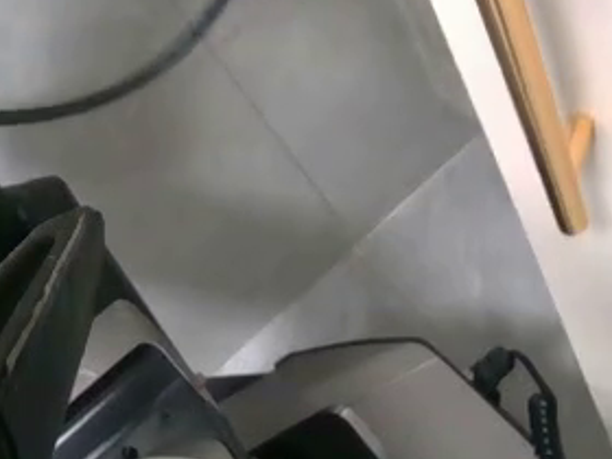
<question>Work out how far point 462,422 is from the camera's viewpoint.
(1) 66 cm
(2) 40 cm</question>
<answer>(1) 66 cm</answer>
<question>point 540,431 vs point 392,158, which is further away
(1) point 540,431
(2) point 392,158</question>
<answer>(2) point 392,158</answer>
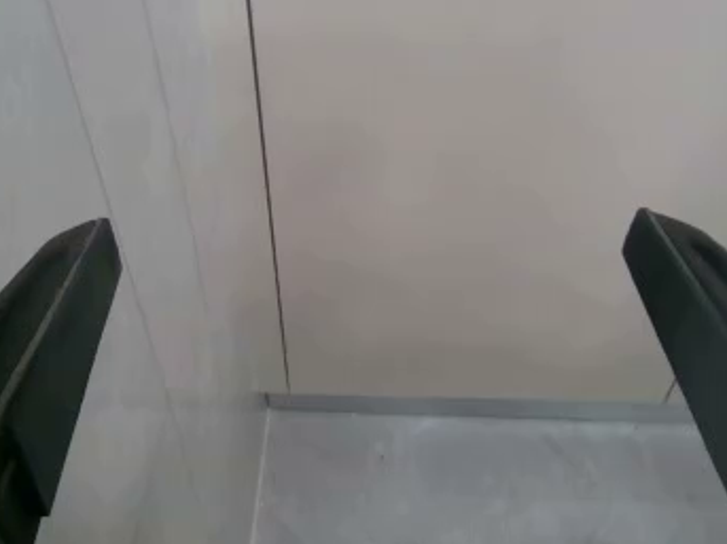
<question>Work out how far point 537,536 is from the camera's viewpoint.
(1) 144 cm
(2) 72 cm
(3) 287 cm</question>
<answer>(2) 72 cm</answer>
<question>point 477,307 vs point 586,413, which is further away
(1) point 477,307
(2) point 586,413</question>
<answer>(2) point 586,413</answer>
